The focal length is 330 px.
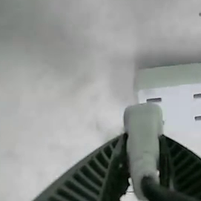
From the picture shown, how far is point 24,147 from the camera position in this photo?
22.2 cm

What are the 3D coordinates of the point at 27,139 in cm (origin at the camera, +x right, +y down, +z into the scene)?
(-4.5, 2.4, 21.9)

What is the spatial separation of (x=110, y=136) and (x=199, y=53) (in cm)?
7.5

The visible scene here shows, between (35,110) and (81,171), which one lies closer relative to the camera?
(81,171)

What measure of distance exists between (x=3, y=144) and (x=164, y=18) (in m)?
0.127

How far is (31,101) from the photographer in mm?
206

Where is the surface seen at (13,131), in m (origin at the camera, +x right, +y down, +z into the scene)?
(-0.052, 0.019, 0.218)

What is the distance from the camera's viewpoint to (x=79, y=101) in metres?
0.201

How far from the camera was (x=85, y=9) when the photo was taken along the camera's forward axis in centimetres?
17.6

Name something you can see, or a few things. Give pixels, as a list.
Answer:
- white two-prong plug (142,126)

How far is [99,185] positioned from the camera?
0.104 metres

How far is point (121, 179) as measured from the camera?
0.112 meters

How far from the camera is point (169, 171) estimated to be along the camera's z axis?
4.17 inches

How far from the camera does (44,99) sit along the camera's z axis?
0.670ft

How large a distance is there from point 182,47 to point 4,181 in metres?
0.147

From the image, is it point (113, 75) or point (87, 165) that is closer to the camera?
point (87, 165)

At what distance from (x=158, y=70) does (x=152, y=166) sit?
3.29 inches

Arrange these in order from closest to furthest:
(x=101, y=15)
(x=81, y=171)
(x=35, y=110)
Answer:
(x=81, y=171) < (x=101, y=15) < (x=35, y=110)
